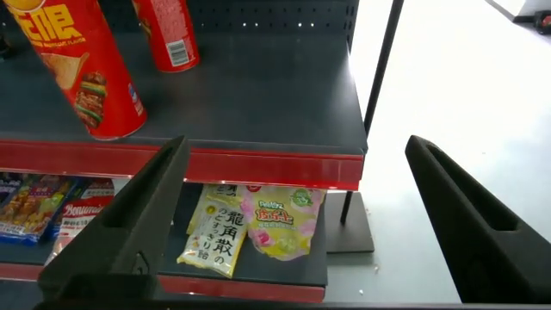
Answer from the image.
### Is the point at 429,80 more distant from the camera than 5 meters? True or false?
False.

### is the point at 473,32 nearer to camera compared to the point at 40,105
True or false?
False.

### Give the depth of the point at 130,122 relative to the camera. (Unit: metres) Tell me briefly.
Approximately 0.307 meters.

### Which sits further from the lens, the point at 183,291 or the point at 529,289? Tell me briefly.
The point at 183,291 sits farther back.

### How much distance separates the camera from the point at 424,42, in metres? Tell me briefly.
About 2.236 meters.

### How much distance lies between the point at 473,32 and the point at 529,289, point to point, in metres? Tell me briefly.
It comes to 2.949 meters.

